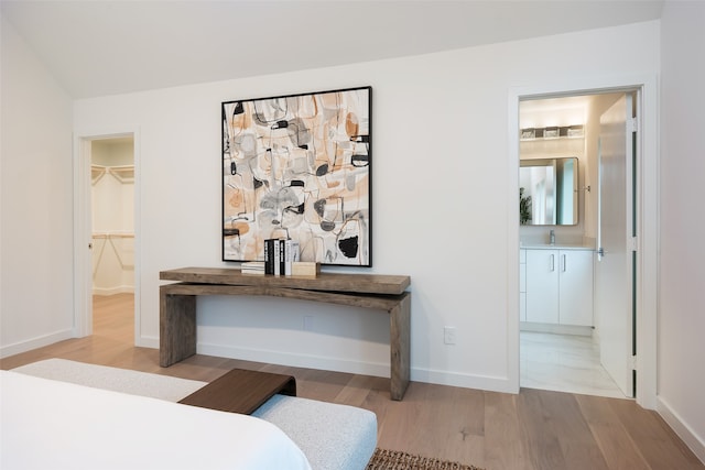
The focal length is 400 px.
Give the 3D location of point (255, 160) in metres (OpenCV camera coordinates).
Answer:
(-0.76, -0.58, 3.12)

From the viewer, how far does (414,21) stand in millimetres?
2516

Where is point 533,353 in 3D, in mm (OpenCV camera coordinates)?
(1530, 1004, 3381)

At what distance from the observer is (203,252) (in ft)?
10.9

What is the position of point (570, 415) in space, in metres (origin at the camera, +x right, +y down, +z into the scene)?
(1.23, 1.02, 2.26)

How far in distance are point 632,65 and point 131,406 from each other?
116 inches

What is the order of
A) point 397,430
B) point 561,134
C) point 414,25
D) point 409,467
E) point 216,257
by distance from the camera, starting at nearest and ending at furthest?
point 409,467
point 397,430
point 414,25
point 216,257
point 561,134

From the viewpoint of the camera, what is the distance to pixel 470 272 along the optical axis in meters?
2.66

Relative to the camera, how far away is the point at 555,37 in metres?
2.47

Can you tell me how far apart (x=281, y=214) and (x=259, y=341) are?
41.1 inches

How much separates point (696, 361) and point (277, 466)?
2053 millimetres

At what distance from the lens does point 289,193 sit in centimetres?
303

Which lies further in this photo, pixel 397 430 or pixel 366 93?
pixel 366 93

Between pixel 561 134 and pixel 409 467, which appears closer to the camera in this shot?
pixel 409 467

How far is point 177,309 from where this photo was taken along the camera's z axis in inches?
125

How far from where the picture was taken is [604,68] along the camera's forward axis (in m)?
2.40

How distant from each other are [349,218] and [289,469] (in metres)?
2.08

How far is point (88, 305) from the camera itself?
3889 millimetres

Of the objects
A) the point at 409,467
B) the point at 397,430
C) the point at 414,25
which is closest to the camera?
the point at 409,467

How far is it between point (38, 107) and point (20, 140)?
349mm

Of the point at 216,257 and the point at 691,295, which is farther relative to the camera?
the point at 216,257

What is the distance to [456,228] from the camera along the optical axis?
2.68m

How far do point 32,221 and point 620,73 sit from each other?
4.55 meters
